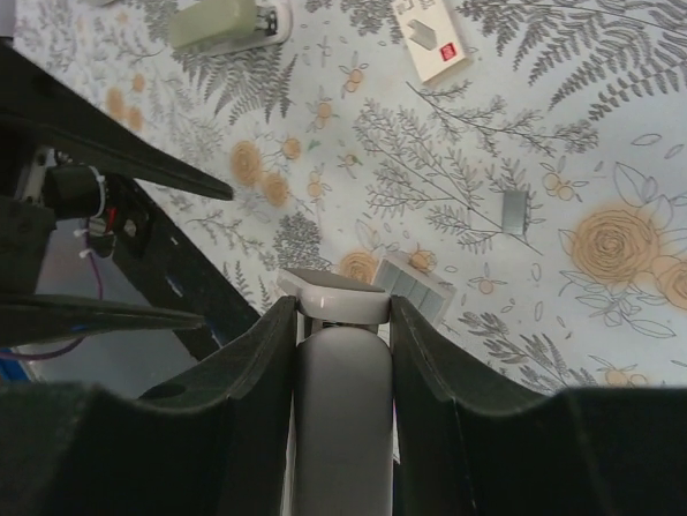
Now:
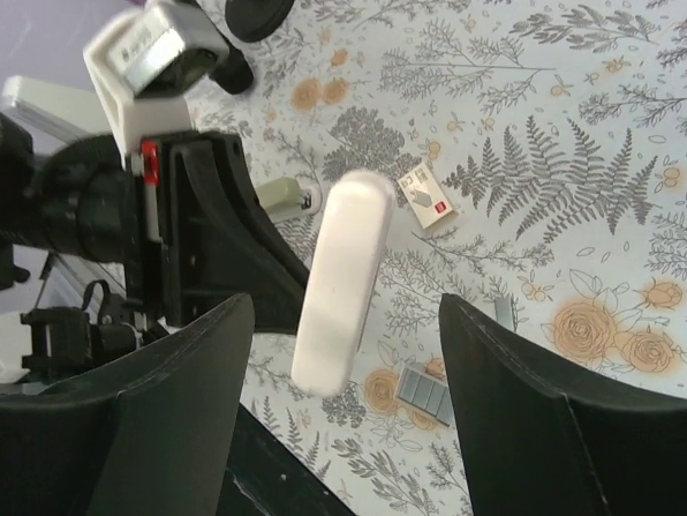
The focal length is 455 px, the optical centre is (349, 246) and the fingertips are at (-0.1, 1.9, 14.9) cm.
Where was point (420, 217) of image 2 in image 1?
[418, 64]
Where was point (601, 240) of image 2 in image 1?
[674, 125]
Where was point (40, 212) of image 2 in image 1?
out of view
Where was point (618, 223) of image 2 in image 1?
out of view
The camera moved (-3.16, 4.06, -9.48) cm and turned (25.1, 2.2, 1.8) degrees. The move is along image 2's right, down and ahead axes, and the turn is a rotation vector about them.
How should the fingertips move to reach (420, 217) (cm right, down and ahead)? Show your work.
Same point in image 1: (418, 64)
Lens distortion: small
With the camera's turn undone = (418, 64) rotated by (-25.1, -2.2, -1.8) degrees = (393, 271)
Disparity in y = 271 − 217 = 54 px
Pixels from centre = 271 − 246 = 25 px
Depth = (focal length × move down − pixels from centre × move ahead) ÷ disparity = (455 × 4.06 − 25 × (-9.48)) ÷ 54 = (1847.3 − (-237)) ÷ 54 = 2084.3 ÷ 54 = 38.6 cm
Right of the camera = (x − centre x) × depth ÷ focal length = (420 − 349) × 38.6 ÷ 455 = 6.0 cm
Down from the camera = (y − centre y) × depth ÷ focal length = (217 − 246) × 38.6 ÷ 455 = -2.5 cm
Offset = (right, down, depth) − fingertips = (6.0, -2.5, 38.6) − (-0.1, 1.9, 14.9) = (6.1, -4.4, 23.7) cm
Would the fingertips close on that exact spot? no
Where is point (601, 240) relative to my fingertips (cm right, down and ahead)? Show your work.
Same point in image 1: (674, 125)
Lens distortion: small
With the camera's turn undone = (674, 125) rotated by (-25.1, -2.2, -1.8) degrees = (641, 319)
Disparity in y = 319 − 240 = 79 px
Pixels from centre = 319 − 246 = 73 px
Depth = (focal length × move down − pixels from centre × move ahead) ÷ disparity = (455 × 4.06 − 73 × (-9.48)) ÷ 79 = (1847.3 − (-692.04)) ÷ 79 = 2539.34 ÷ 79 = 32.1 cm
Right of the camera ≈ 17.9 cm
Down from the camera ≈ -0.4 cm
Offset = (right, down, depth) − fingertips = (17.9, -0.4, 32.1) − (-0.1, 1.9, 14.9) = (18.0, -2.3, 17.2) cm
Would the fingertips close on that exact spot? no
